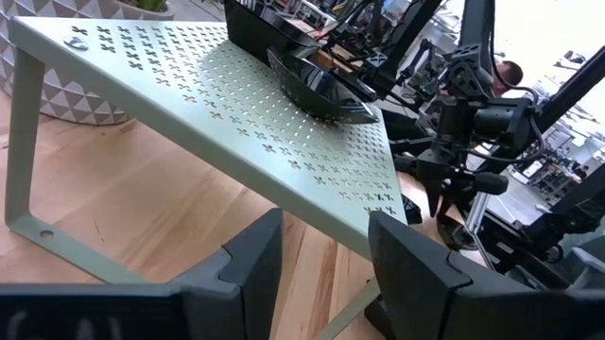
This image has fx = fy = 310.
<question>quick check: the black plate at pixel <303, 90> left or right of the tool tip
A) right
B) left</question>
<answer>B</answer>
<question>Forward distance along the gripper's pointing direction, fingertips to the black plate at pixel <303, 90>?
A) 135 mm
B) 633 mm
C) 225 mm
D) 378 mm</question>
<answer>A</answer>
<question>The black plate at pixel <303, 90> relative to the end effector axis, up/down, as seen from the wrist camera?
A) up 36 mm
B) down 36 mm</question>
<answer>A</answer>
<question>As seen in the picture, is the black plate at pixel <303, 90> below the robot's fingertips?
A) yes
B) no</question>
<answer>B</answer>
